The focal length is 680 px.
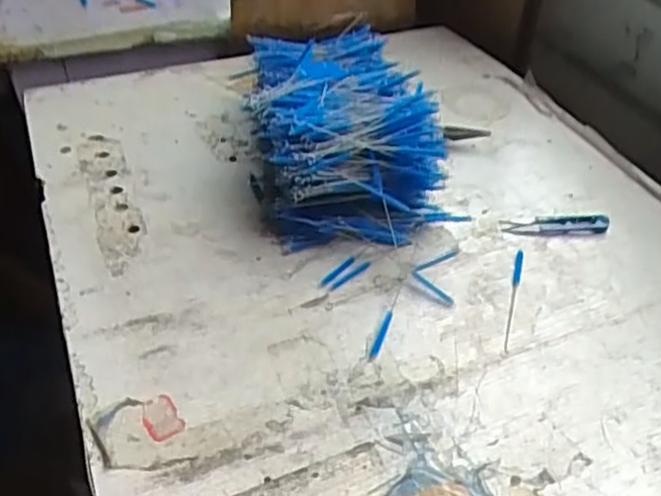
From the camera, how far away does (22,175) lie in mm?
1244

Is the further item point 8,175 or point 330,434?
point 8,175

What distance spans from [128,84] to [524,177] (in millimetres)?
506

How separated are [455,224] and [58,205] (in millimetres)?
382

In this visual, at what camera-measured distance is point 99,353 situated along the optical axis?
0.537 metres

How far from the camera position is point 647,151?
1.026 metres

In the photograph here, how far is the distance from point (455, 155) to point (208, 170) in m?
0.268

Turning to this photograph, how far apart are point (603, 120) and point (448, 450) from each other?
676 mm

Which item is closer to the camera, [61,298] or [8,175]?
[61,298]

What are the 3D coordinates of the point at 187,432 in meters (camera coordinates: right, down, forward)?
(-0.100, 0.128, 0.481)

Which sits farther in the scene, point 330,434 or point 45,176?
point 45,176

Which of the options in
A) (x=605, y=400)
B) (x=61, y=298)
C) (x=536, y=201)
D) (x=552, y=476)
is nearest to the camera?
(x=552, y=476)

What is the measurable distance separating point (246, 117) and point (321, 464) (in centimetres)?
40.8

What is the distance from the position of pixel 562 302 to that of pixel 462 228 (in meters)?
0.117

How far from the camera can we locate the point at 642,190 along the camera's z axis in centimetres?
70.6

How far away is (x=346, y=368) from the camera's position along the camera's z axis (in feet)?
1.716

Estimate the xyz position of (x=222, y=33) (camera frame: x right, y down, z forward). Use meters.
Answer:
(-0.150, -0.299, 0.959)

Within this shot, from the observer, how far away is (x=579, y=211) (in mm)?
680

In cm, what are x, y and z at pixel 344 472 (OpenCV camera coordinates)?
(0.9, 15.1, 45.8)

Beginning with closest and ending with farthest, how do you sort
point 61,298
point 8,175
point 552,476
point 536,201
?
1. point 552,476
2. point 61,298
3. point 536,201
4. point 8,175

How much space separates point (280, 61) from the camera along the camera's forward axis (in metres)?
0.730

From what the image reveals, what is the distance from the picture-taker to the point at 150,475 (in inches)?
17.98

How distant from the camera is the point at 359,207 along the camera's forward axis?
0.621m
